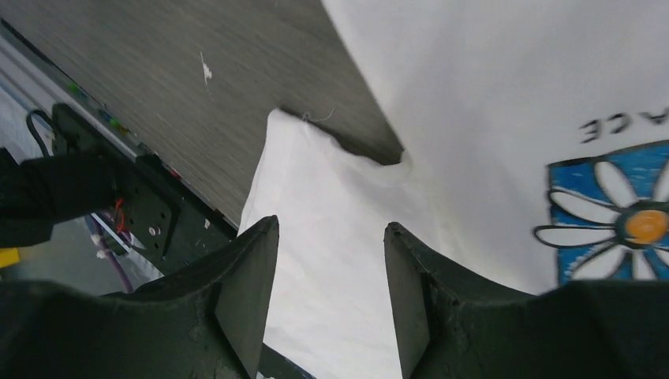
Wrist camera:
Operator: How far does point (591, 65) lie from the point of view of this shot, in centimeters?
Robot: 14.3 centimeters
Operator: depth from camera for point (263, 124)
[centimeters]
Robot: 24.4 centimeters
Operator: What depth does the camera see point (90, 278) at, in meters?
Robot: 0.452 meters
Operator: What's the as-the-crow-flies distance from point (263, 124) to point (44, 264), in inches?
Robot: 20.0 inches
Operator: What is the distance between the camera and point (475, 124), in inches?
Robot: 6.7 inches
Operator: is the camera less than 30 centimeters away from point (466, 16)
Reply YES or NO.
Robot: YES
